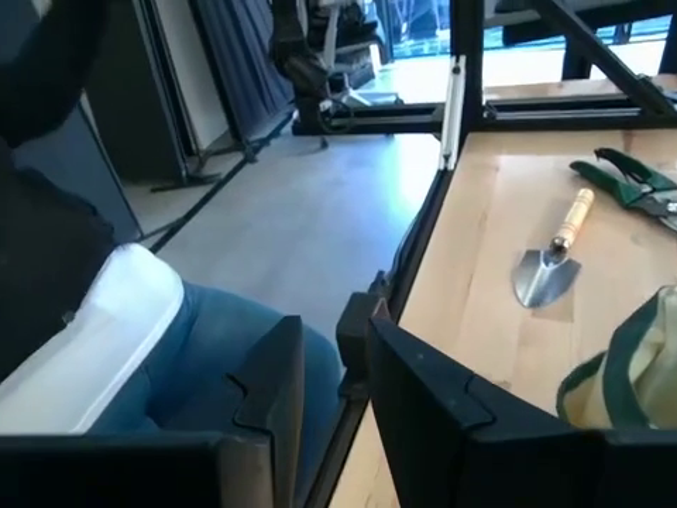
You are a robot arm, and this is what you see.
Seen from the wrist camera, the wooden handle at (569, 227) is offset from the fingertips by 247 millimetres right.
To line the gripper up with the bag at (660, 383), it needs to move 160 millimetres right.
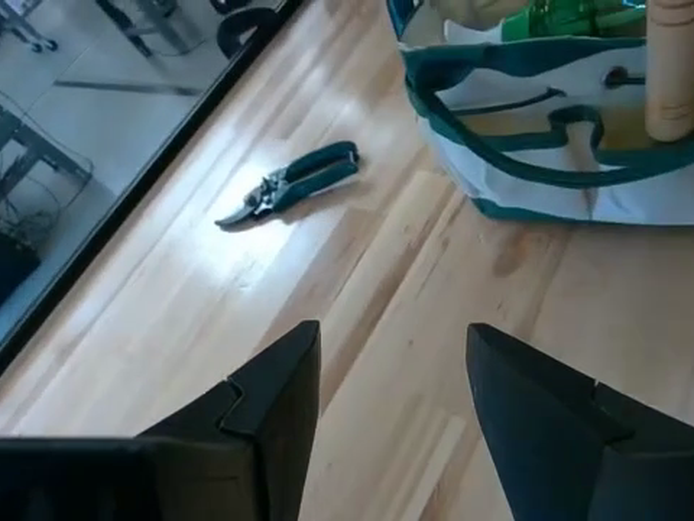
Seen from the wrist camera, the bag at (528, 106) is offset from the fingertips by 76 millimetres right.
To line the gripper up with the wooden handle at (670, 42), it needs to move 94 millimetres right.
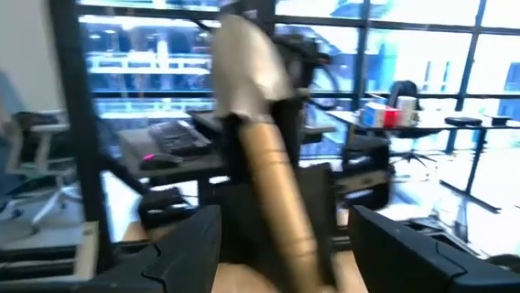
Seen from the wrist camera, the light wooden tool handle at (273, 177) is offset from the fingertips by 5 millimetres left.
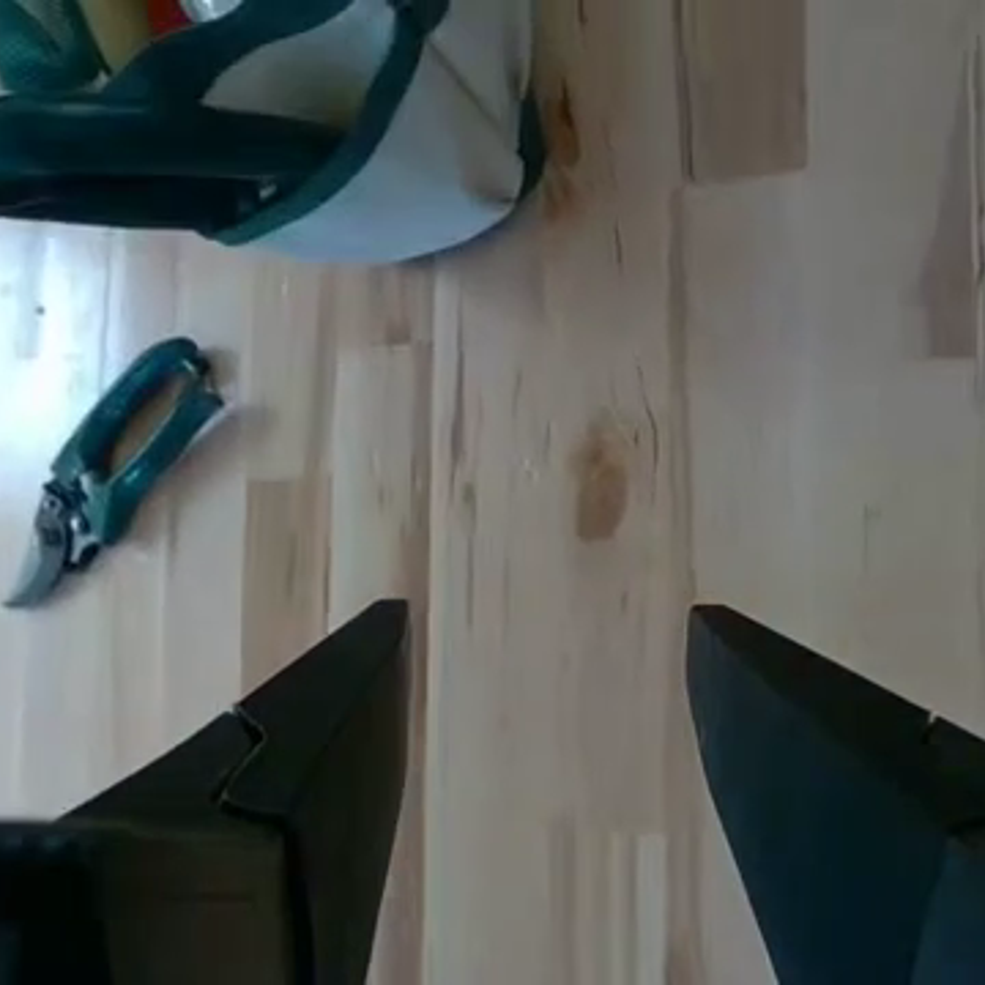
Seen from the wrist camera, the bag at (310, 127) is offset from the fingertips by 50 millimetres left.
